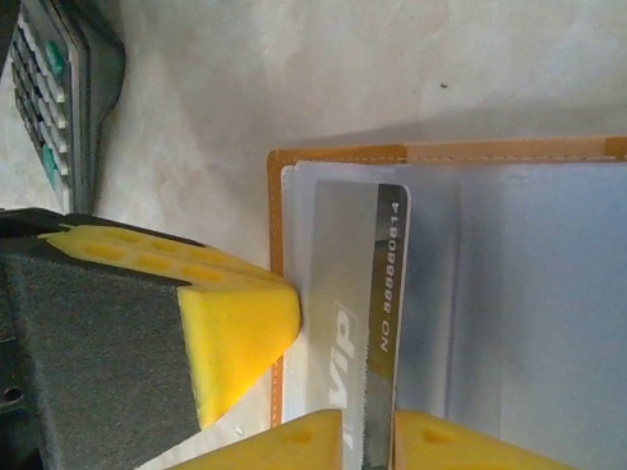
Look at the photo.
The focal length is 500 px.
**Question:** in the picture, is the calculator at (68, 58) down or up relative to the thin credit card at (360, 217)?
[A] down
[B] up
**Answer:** B

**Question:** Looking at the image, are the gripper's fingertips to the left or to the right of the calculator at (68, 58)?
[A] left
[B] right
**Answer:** B

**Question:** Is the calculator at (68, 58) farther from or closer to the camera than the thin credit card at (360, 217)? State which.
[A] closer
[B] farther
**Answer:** B

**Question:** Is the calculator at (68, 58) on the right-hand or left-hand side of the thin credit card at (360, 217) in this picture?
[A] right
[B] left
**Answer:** B

